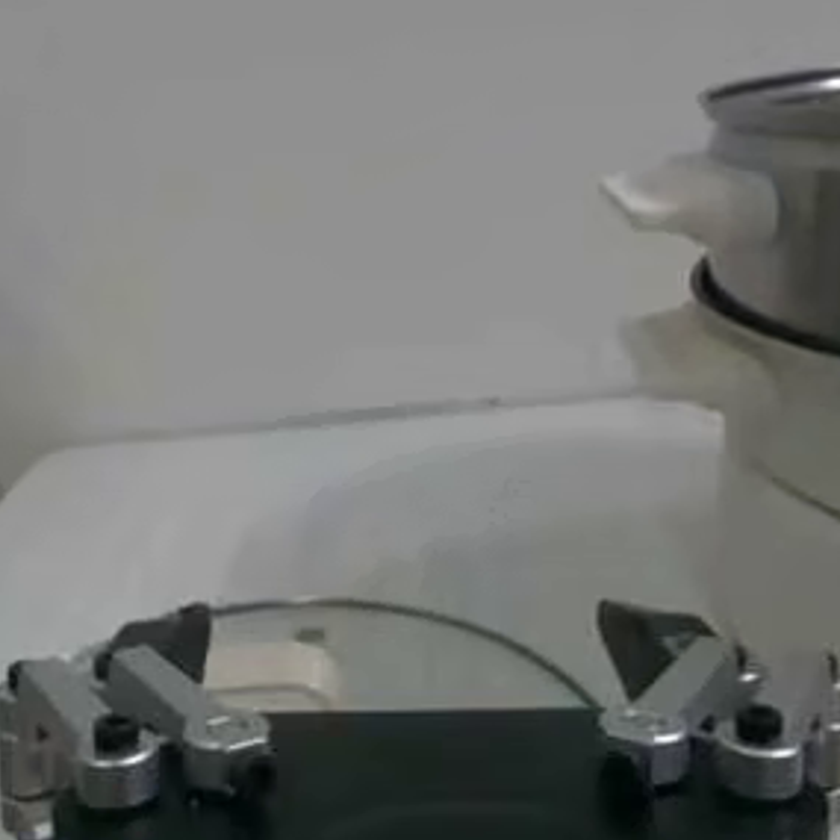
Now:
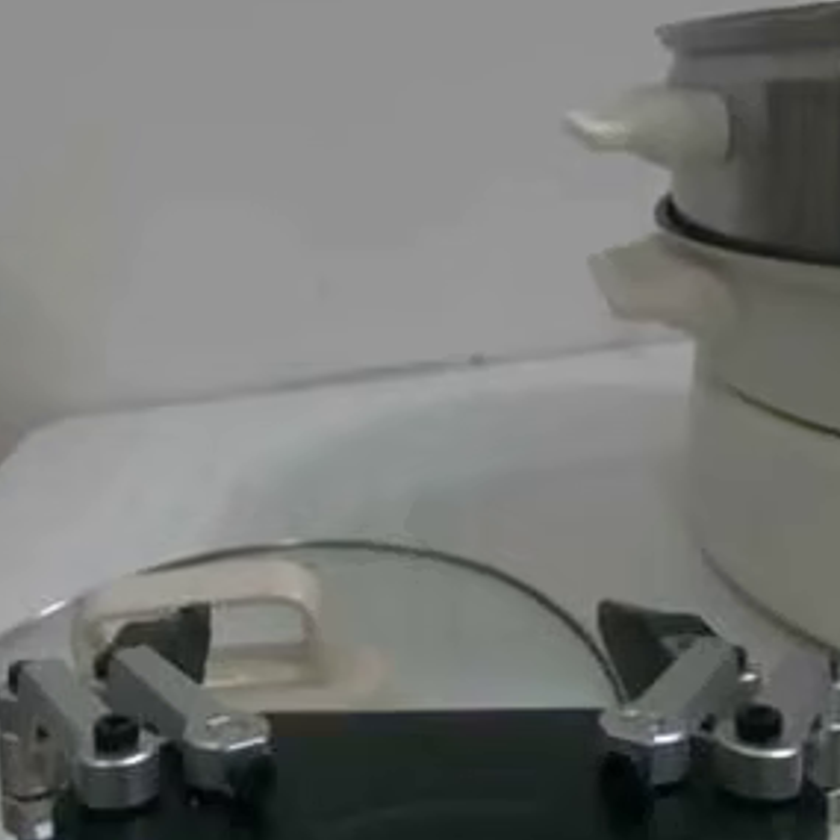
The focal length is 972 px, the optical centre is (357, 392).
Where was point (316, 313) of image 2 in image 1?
[330, 350]
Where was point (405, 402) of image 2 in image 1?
[418, 445]
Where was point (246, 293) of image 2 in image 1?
[258, 327]
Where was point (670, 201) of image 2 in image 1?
[706, 270]
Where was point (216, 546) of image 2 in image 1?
[225, 601]
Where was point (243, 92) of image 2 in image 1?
[262, 126]
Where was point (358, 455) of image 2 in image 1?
[370, 502]
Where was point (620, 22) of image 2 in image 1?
[649, 67]
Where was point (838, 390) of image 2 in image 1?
out of view
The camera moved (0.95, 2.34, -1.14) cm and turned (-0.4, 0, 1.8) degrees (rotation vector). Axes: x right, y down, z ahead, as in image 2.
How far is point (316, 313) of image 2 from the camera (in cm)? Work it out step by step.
In image 1: (330, 350)
Lens distortion: small
With the camera's turn undone = (330, 350) rotated by (0.4, 0, -1.8) degrees = (329, 344)
Disparity in y = 344 - 313 = 31 px
Pixels from centre = 344 - 392 = -48 px
Depth = (focal length * move down - pixels from centre * move ahead) / disparity = (972 * 2.34 - (-48) * (-1.14)) / 31 = (2274.48 - 54.72) / 31 = 2219.76 / 31 = 71.6 cm
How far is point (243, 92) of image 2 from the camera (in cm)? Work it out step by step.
In image 1: (262, 126)
Lens distortion: small
With the camera's turn undone = (262, 126) rotated by (0.4, 0, -1.8) degrees = (253, 122)
Disparity in y = 122 - 92 = 30 px
Pixels from centre = 122 - 392 = -270 px
Depth = (focal length * move down - pixels from centre * move ahead) / disparity = (972 * 2.34 - (-270) * (-1.14)) / 30 = (2274.48 - 307.8) / 30 = 1966.68 / 30 = 65.6 cm
